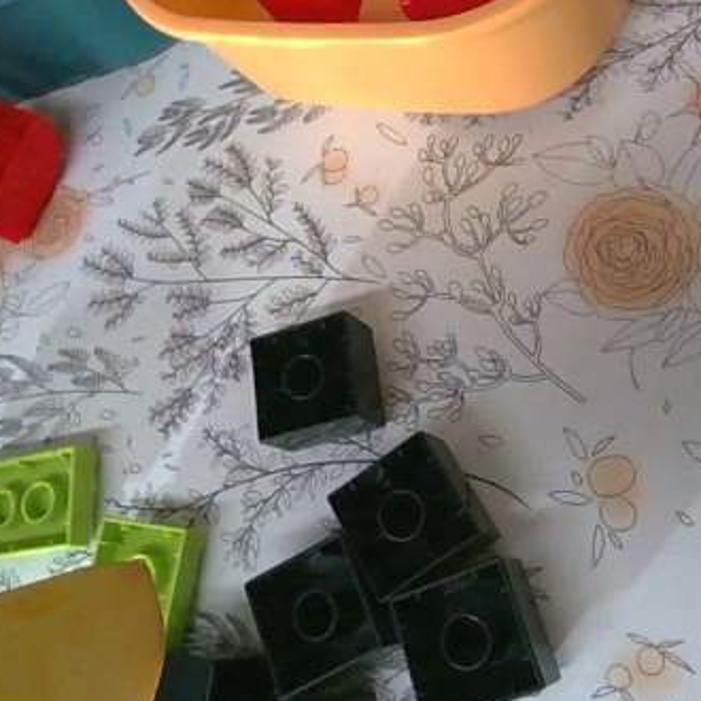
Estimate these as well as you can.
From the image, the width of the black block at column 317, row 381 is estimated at 3.6 centimeters.
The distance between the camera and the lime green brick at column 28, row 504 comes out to 26.7 centimeters.
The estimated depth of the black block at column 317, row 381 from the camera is 23.5 centimeters.
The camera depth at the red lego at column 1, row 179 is 30.5 centimeters.
